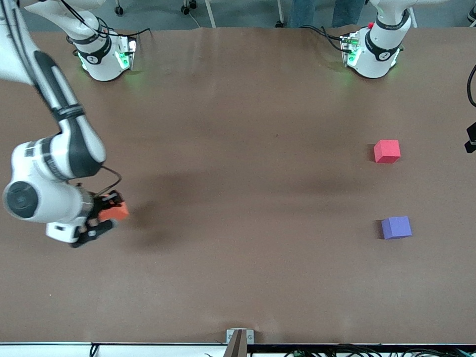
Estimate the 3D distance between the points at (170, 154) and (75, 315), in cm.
58.8
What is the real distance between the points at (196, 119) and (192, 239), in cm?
45.1
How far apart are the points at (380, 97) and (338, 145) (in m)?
0.272
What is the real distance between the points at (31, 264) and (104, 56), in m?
0.759
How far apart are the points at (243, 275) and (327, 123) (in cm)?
62.3
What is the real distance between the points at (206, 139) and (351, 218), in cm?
57.5
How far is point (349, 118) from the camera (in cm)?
121.5
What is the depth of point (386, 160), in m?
1.143
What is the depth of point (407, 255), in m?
1.039
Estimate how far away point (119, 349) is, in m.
0.964
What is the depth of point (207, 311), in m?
0.990
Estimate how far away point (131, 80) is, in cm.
128.9
